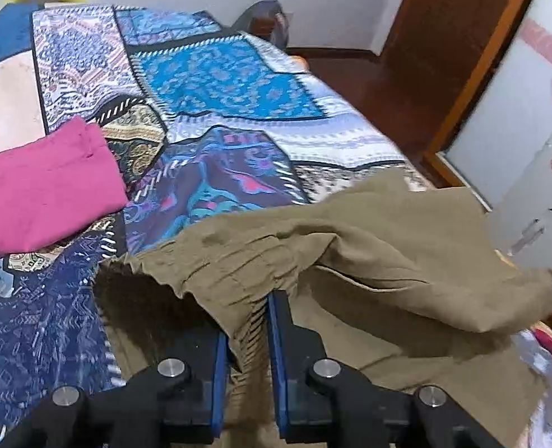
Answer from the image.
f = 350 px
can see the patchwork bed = yes
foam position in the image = not in view
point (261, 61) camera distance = 56 cm
